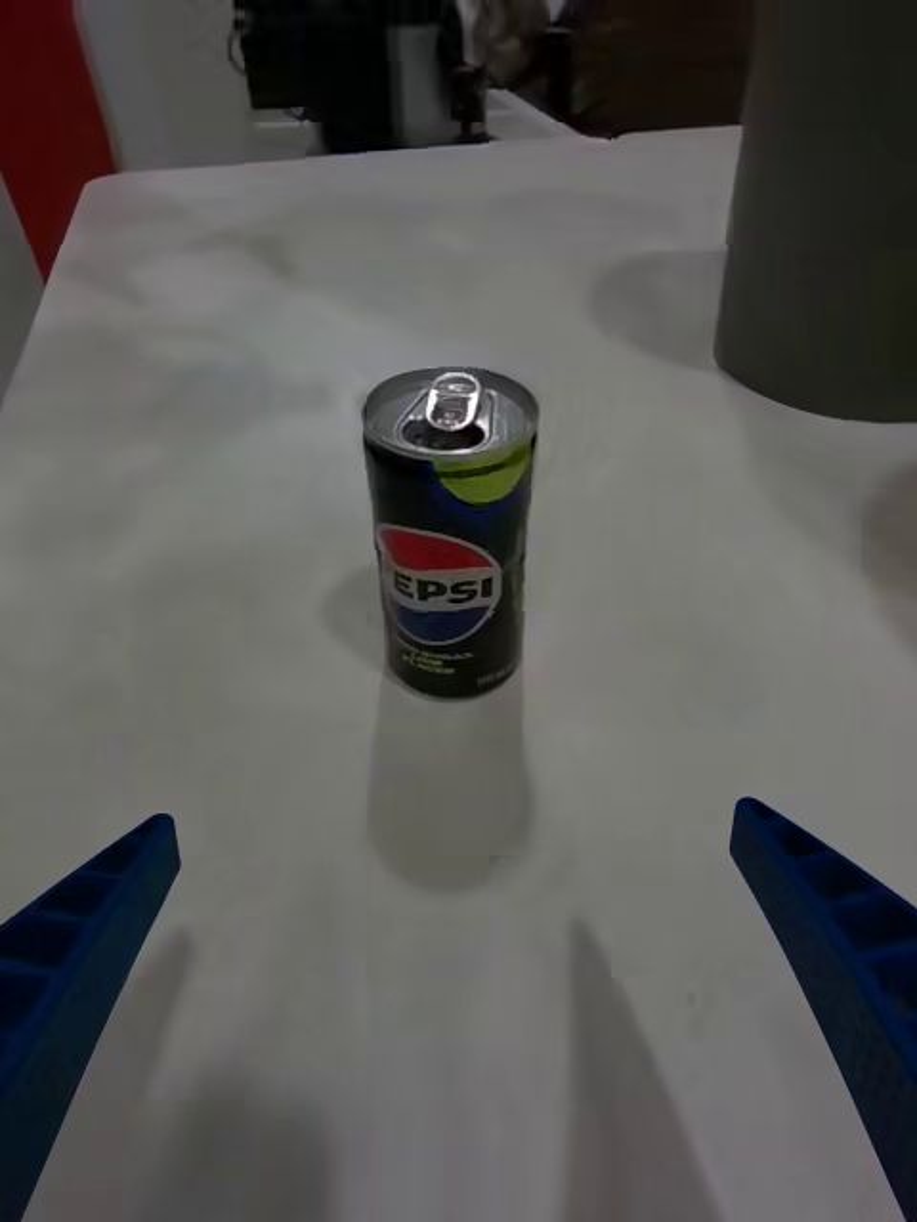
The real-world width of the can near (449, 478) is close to 4.5 centimetres.
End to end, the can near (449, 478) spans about 10.7 centimetres.
